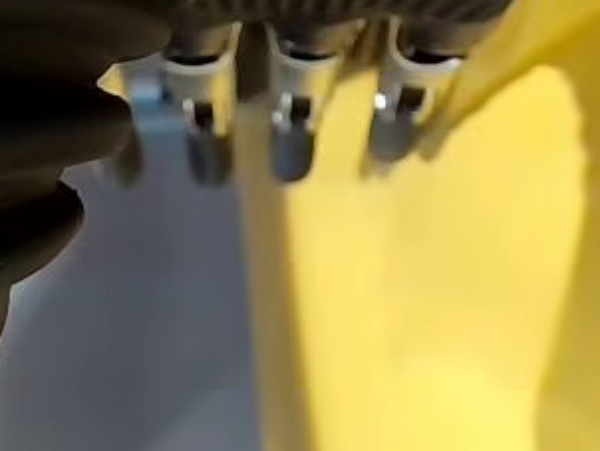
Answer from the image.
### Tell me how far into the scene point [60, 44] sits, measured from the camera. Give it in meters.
0.058

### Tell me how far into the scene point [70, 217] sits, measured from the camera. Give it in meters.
0.070

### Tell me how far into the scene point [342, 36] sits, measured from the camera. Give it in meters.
0.126

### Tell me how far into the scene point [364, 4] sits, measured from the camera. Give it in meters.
0.097

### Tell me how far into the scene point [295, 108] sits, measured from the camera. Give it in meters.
0.157

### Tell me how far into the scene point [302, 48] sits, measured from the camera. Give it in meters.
0.131

